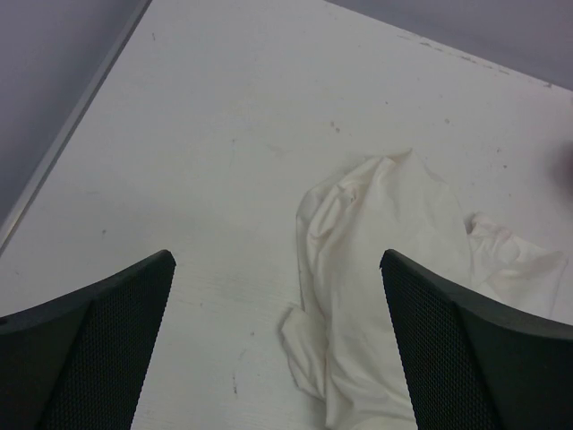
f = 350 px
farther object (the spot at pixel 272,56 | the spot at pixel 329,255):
the spot at pixel 272,56
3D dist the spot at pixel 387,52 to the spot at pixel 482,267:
36.8 cm
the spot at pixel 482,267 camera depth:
38.8 cm
